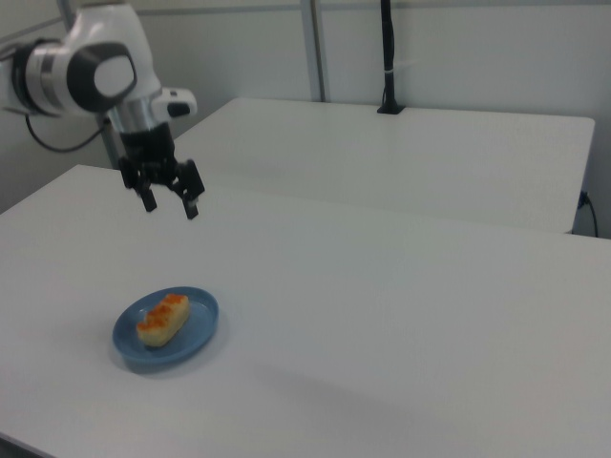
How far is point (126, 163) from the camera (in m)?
0.954
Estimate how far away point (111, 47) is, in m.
0.762
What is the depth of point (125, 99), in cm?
83.7
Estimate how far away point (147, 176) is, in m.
0.939
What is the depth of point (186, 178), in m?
0.900
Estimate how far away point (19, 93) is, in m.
0.767
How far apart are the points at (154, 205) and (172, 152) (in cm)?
13.5
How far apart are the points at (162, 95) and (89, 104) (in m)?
0.135
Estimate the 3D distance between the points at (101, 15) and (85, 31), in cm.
3.3
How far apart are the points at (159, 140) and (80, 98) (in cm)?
16.3
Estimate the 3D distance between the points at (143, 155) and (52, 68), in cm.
19.2
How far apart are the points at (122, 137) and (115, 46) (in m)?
0.156
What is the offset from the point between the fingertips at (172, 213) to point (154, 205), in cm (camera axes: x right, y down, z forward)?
-3.6, -1.4, 2.1
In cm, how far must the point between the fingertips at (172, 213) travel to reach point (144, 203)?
5.1
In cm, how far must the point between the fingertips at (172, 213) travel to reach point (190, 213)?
5.1
